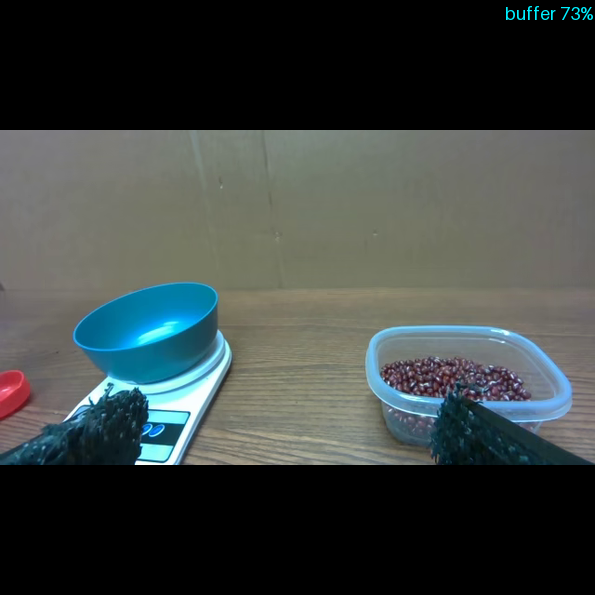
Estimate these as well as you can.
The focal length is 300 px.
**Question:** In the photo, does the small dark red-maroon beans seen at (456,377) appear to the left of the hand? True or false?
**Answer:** false

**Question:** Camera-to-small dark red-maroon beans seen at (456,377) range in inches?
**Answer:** 11.6 inches

